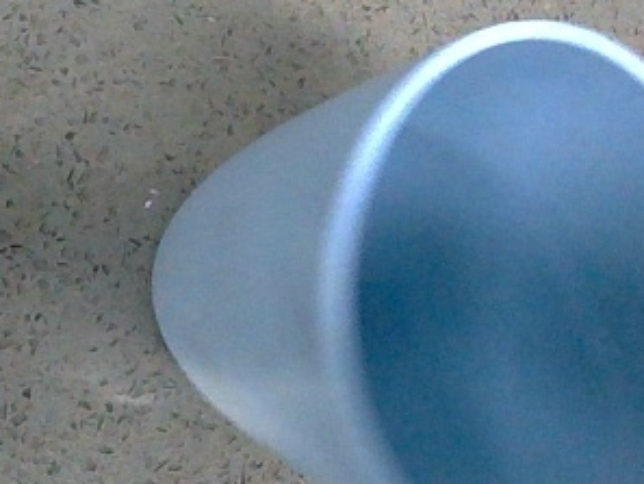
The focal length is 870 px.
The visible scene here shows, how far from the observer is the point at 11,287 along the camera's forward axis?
185 mm

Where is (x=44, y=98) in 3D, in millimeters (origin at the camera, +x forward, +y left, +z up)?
(191, 63, 32)

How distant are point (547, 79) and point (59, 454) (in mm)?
129

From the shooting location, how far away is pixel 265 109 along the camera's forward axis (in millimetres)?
220

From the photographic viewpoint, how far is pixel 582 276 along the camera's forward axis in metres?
0.161

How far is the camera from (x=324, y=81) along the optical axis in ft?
0.752

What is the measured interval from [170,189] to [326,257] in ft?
0.343

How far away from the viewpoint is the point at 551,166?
158mm

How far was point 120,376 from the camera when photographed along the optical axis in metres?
0.197

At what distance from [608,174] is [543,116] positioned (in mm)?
15

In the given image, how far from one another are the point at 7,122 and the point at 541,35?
0.118m

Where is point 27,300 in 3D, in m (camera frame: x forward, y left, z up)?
(0.187, 0.065, -0.013)

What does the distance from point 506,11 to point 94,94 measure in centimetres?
13.3

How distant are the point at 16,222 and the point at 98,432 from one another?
0.051 metres

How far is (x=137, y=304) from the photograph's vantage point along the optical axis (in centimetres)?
20.0

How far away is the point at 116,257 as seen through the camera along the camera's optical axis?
19.8 cm

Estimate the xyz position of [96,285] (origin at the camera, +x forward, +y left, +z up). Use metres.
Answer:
(0.195, 0.052, -0.010)

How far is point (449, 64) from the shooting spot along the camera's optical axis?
11.9cm
